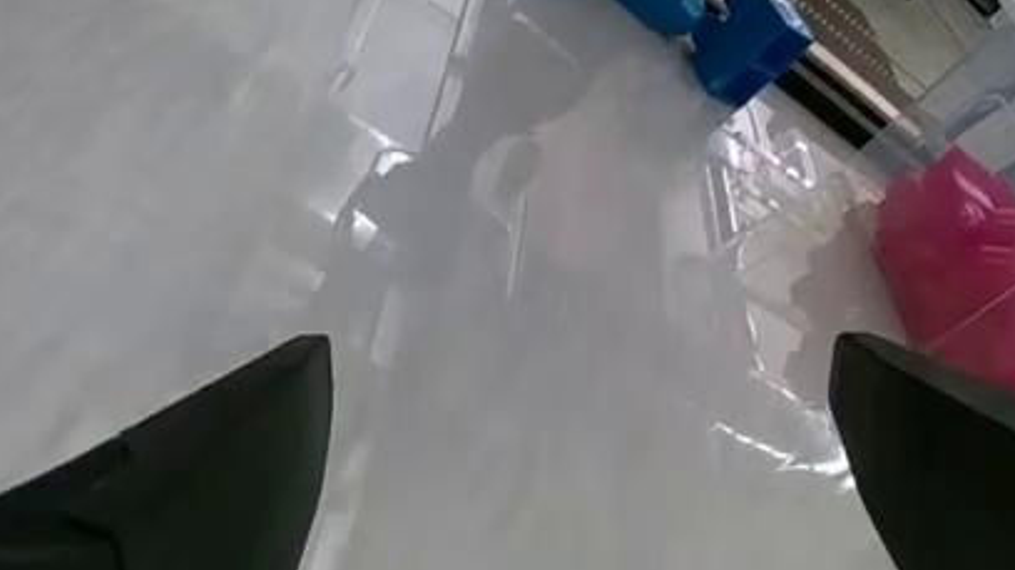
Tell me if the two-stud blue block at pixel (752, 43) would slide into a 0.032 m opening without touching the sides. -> no
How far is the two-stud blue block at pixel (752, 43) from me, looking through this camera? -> Close to 0.494 m.
